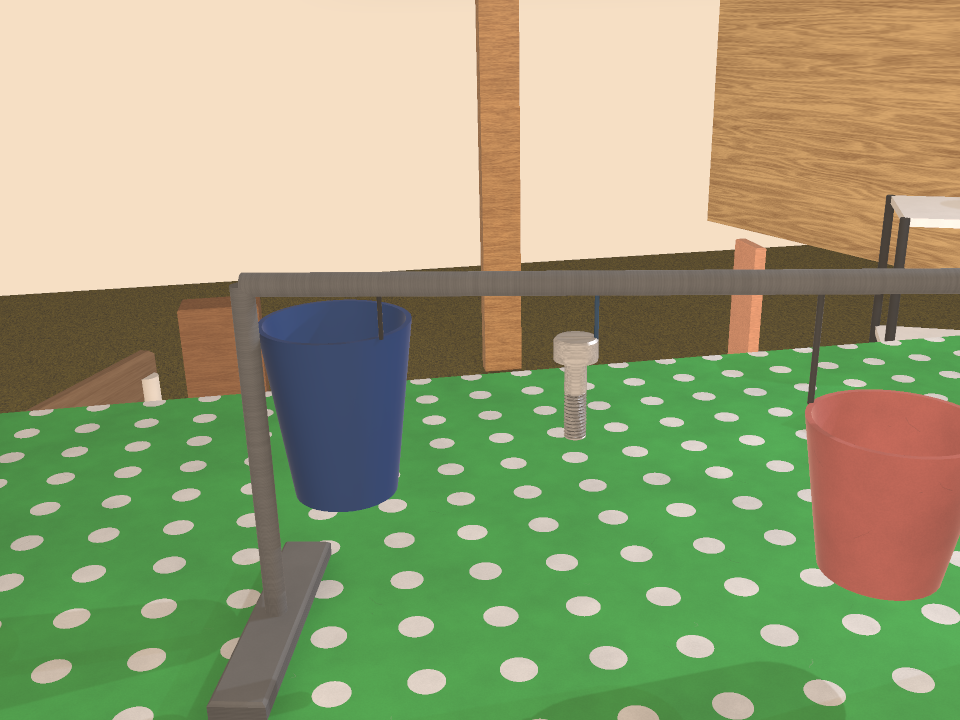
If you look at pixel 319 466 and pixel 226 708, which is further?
pixel 319 466

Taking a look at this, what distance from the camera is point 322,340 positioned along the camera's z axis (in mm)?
562

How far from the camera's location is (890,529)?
1.467 ft

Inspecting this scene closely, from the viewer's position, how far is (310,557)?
23.91 inches

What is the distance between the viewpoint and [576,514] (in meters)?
0.677

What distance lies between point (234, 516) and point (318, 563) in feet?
0.372

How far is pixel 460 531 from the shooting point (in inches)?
25.92

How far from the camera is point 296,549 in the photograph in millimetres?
617

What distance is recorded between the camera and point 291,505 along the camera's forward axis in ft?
2.293

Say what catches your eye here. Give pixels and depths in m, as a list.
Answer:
- bolt (575, 363): 0.480 m

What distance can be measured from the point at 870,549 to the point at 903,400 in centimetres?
8.9

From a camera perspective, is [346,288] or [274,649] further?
[274,649]

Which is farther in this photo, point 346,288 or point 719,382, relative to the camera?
point 719,382

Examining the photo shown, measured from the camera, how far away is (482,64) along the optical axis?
3.253m

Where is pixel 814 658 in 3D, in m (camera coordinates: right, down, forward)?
(0.182, 0.162, 0.521)

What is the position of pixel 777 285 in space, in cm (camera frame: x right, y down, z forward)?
(14.5, -3.6, 46.6)

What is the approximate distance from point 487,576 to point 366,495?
0.390ft

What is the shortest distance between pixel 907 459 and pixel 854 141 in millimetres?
5143
